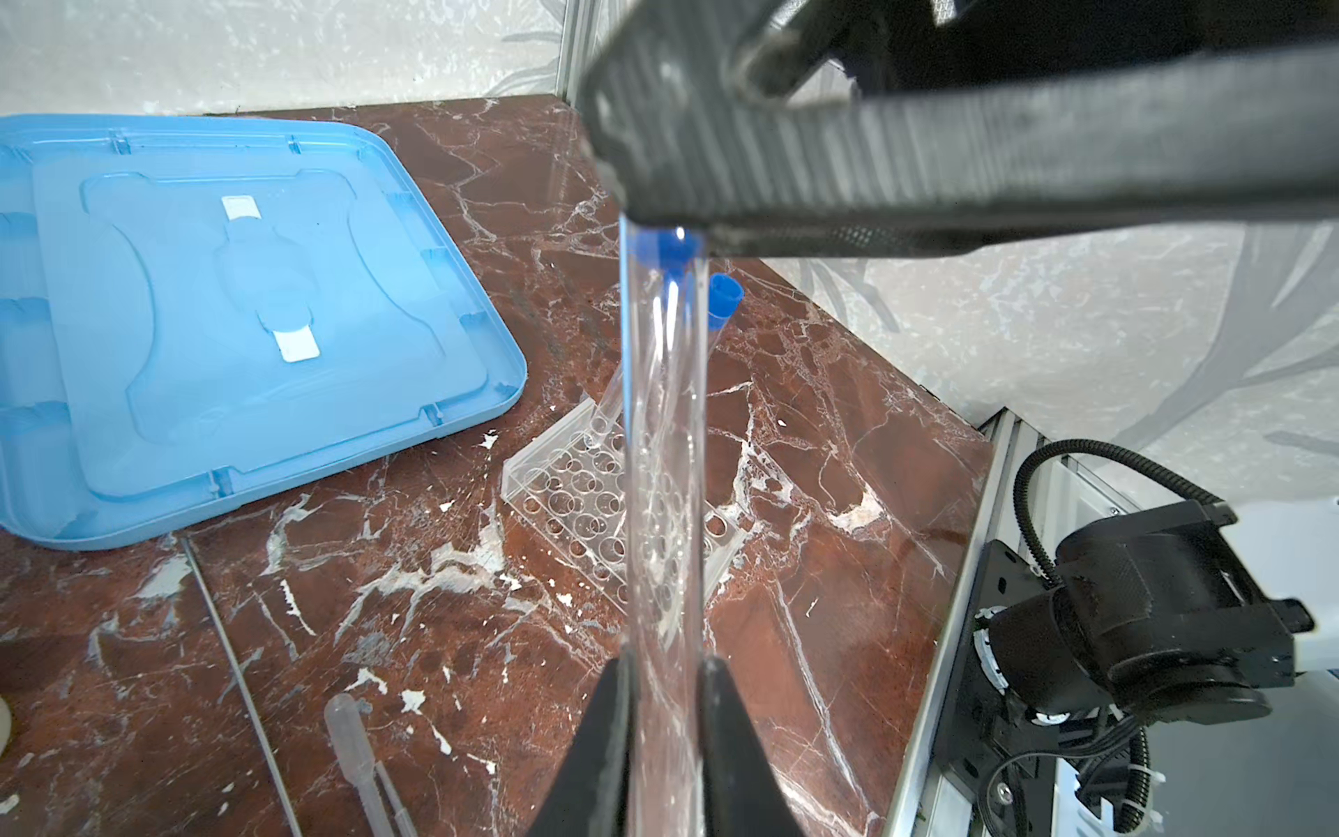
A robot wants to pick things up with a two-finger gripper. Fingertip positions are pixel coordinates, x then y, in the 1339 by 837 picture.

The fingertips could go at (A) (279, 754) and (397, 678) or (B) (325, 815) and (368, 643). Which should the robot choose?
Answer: A

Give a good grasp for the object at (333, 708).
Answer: [[272, 778], [412, 689]]

